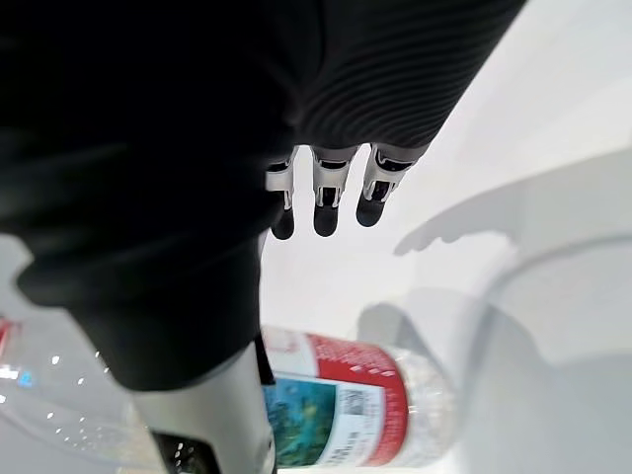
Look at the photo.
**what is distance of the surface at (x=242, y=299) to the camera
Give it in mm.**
65 mm.

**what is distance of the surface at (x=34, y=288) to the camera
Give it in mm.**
53 mm.

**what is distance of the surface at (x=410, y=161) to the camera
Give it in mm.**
105 mm.

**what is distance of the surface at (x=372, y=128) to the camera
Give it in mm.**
74 mm.

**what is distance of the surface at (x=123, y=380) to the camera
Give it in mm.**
62 mm.

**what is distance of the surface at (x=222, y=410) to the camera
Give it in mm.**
71 mm.

